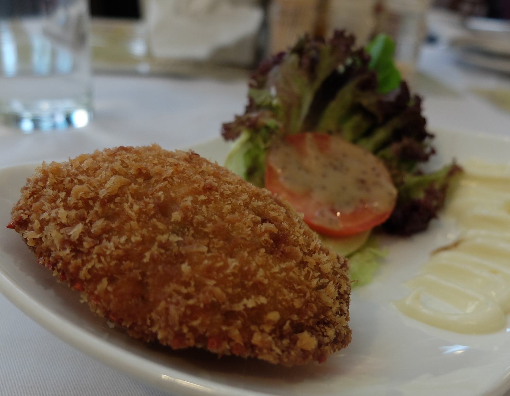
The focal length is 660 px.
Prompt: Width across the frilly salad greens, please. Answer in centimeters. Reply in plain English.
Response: To grasp the frilly salad greens, the gripper must open about 10.6 centimetres.

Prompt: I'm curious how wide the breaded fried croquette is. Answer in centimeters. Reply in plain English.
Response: A gripper closing on the breaded fried croquette needs an opening of about 5.8 centimetres.

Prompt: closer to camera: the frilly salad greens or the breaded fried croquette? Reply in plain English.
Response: The nearer to the camera, of the frilly salad greens and the breaded fried croquette, is the breaded fried croquette.

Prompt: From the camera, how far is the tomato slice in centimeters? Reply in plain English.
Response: Looking through the camera, the tomato slice is about 28.4 centimetres away.

